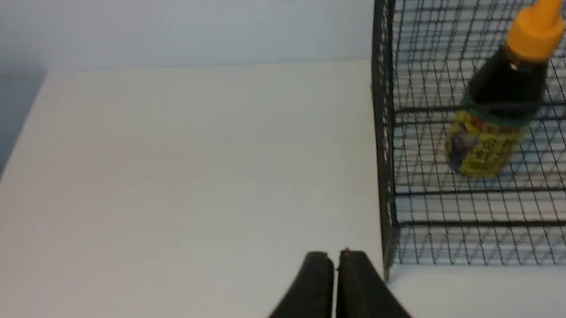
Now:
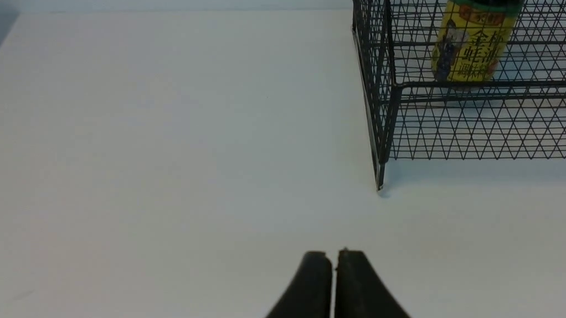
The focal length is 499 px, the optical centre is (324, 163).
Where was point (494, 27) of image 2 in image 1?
[506, 135]
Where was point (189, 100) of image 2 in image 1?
[208, 176]
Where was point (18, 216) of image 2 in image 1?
[53, 308]
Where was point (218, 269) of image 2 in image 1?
out of view
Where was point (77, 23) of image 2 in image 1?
[102, 82]
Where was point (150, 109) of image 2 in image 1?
[171, 186]
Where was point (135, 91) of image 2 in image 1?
[158, 165]
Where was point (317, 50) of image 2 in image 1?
[334, 112]
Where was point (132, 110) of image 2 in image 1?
[154, 187]
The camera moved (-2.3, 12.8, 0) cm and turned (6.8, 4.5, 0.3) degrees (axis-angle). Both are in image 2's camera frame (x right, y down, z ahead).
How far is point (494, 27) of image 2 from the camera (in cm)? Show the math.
In image 1: (506, 135)
Lens distortion: small
With the camera's turn undone = (506, 135) rotated by (-6.8, -4.5, -0.3) degrees = (463, 193)
Shift in y = 193 − 27 = 166 px
Pixels from centre = 193 − 163 = 30 px
Depth = (focal length × move down − pixels from centre × move ahead) ÷ shift = (499 × 12.8 − 30 × 0) ÷ 166 = (6387.2 − 0) ÷ 166 = 6387.2 ÷ 166 = 38.5 cm
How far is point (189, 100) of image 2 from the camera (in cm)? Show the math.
In image 1: (208, 176)
Lens distortion: small
With the camera's turn undone = (208, 176) rotated by (-6.8, -4.5, -0.3) degrees = (165, 237)
Shift in y = 237 − 100 = 137 px
Pixels from centre = 237 − 163 = 74 px
Depth = (focal length × move down − pixels from centre × move ahead) ÷ shift = (499 × 12.8 − 74 × 0) ÷ 137 = (6387.2 − 0) ÷ 137 = 6387.2 ÷ 137 = 46.6 cm
